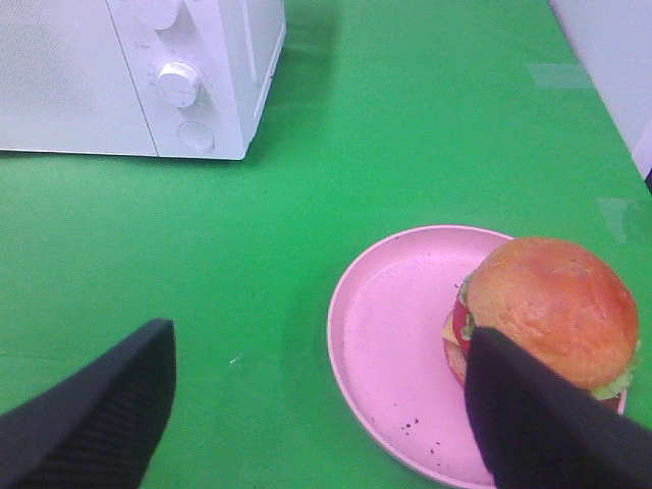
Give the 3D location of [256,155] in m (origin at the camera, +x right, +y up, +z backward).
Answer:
(-0.076, 0.077, -0.553)

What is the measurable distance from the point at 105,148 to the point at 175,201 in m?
0.097

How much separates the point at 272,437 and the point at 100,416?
0.989 feet

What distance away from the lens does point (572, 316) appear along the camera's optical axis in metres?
0.302

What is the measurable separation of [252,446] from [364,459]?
76 mm

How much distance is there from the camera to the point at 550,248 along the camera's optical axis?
33.5 cm

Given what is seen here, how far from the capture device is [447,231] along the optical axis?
445 millimetres

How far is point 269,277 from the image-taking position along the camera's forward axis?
0.443 meters

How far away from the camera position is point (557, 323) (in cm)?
30.2

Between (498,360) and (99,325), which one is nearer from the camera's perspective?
(498,360)

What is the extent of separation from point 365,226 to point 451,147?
0.153 metres

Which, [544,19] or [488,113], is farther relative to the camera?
[544,19]

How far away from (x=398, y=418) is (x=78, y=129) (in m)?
0.408

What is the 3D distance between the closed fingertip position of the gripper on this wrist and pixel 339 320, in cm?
28.1

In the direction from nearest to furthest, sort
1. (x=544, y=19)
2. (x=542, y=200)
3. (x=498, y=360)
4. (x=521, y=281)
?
(x=498, y=360)
(x=521, y=281)
(x=542, y=200)
(x=544, y=19)

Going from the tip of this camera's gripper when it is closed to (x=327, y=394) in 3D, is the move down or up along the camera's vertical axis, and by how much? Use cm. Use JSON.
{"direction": "down", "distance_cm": 9.2}

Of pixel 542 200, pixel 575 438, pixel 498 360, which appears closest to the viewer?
pixel 575 438

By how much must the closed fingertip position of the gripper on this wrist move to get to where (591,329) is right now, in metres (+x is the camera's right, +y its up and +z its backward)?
(0.154, -0.029, -0.179)

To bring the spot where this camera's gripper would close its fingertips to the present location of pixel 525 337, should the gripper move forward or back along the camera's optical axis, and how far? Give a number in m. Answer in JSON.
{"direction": "forward", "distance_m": 0.187}

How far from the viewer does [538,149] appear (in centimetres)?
55.4

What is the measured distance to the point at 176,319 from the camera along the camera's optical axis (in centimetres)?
41.7

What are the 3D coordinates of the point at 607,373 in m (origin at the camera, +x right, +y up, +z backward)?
(0.163, -0.086, -0.299)

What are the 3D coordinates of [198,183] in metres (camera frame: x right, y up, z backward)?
(-0.132, 0.043, -0.525)

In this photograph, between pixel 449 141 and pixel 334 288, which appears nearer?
pixel 334 288

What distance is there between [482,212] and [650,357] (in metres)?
0.179

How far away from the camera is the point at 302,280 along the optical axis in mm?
441

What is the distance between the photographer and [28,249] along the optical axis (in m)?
0.471
